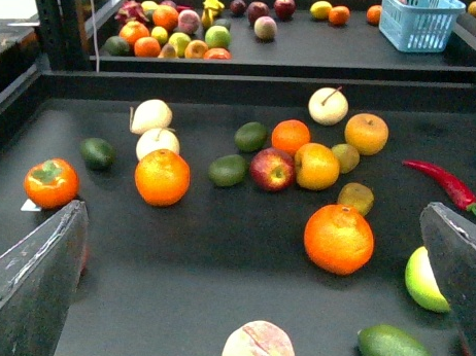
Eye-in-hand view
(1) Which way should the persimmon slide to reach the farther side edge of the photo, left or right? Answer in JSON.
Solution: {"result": "right"}
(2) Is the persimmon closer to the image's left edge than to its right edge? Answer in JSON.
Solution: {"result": "yes"}
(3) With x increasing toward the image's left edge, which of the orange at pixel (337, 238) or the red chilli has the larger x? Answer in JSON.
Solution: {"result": "the orange"}
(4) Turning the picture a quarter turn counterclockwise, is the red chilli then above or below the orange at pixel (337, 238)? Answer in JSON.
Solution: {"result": "above"}
